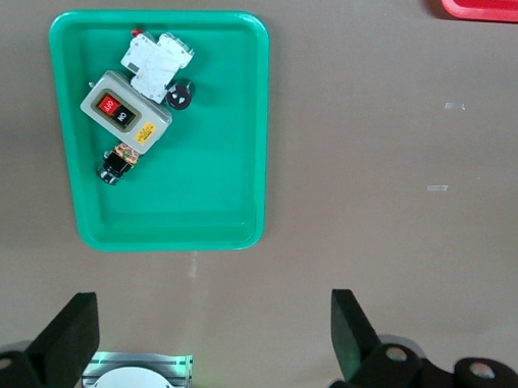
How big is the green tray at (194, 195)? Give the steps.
Actual size ~ 33.1 cm
Opposite edges: (159, 11), (159, 250)
Size in the image = 250 - 11 = 239 px
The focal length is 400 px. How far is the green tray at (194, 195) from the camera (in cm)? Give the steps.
Distance = focal length * actual size / size in the image = 400 * 33.1 / 239 = 55.4 cm
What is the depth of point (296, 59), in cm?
51.6
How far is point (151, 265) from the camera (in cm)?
62.2
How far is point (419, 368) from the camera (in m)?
0.099
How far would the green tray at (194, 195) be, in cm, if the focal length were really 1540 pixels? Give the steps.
Distance = focal length * actual size / size in the image = 1540 * 33.1 / 239 = 213.3 cm
